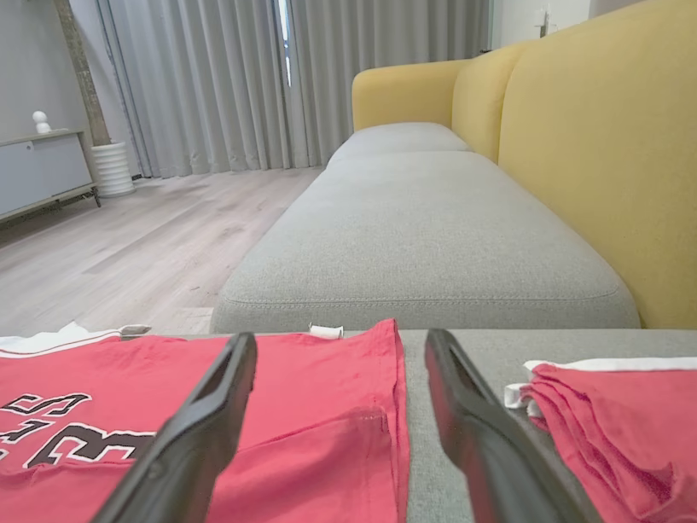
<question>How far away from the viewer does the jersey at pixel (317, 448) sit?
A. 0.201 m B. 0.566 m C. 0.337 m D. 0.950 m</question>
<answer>A</answer>
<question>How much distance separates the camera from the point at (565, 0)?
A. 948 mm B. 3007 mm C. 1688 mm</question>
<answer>C</answer>
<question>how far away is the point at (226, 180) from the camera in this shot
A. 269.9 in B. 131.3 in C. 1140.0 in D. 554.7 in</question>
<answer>B</answer>
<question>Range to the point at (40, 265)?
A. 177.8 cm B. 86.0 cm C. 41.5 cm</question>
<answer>A</answer>
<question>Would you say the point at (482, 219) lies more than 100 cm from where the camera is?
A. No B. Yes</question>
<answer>A</answer>
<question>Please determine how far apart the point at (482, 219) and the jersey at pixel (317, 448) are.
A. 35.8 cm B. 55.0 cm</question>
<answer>B</answer>
